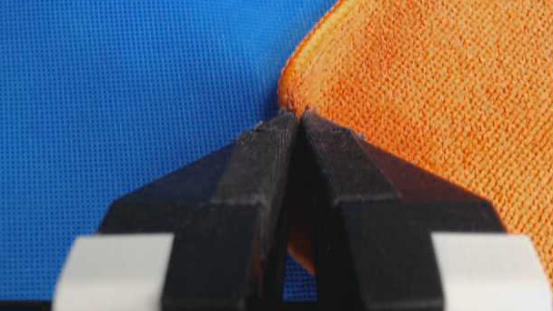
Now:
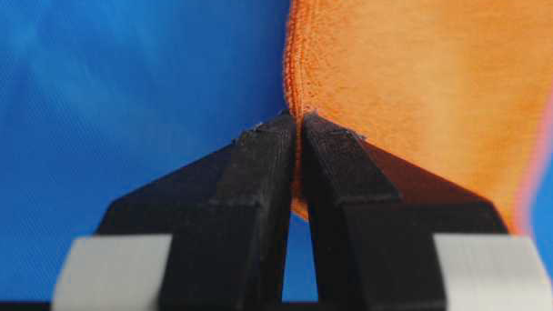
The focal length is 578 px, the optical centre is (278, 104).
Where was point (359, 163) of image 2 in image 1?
on the gripper
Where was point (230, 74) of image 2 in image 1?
out of view
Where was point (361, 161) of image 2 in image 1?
on the gripper
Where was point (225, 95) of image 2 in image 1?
out of view
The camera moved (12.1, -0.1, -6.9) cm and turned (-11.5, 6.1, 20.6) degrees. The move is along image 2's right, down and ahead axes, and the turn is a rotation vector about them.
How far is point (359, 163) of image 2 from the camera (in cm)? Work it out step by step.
Match in image 1: it moves with the camera, so can't triangulate
Depth by eye: about 10.3 cm
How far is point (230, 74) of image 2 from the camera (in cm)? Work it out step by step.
Match in image 1: out of view, so can't triangulate
Depth by eye: about 23.0 cm
